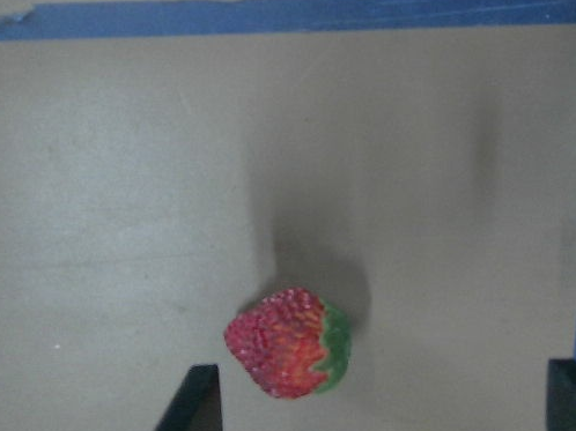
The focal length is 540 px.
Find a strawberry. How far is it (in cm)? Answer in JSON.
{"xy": [289, 341], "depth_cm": 15.6}
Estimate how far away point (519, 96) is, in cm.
16.8
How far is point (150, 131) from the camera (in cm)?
16.4
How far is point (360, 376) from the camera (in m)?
0.190
